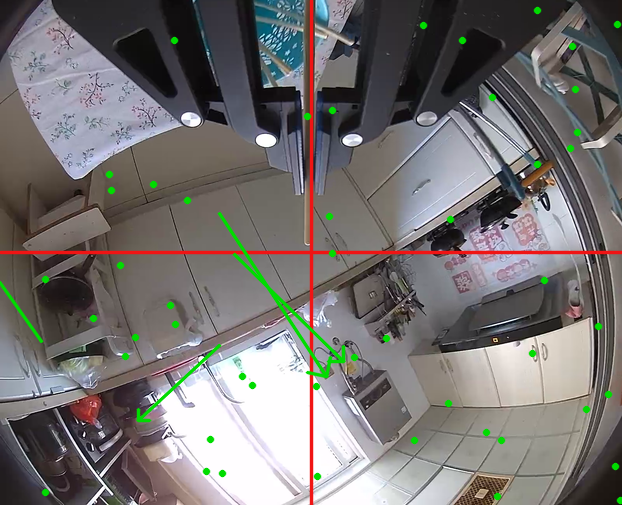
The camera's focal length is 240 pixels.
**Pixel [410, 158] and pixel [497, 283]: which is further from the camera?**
Out of pixel [410, 158] and pixel [497, 283], the one further from the camera is pixel [497, 283].

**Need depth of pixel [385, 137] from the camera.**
The distance between the camera and pixel [385, 137] comes out to 1.21 metres.

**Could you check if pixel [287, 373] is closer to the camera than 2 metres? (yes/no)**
yes

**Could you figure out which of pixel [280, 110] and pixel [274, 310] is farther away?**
Between pixel [280, 110] and pixel [274, 310], the object deeper in the scene is pixel [274, 310].

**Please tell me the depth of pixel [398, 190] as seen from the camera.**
As far as I can tell, pixel [398, 190] is 1.29 metres from the camera.

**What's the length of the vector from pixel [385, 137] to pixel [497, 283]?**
Going straight from pixel [385, 137] to pixel [497, 283] covers 1.32 metres.

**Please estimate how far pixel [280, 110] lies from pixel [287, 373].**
Measured in 3D, the distance from pixel [280, 110] to pixel [287, 373] is 1.69 metres.

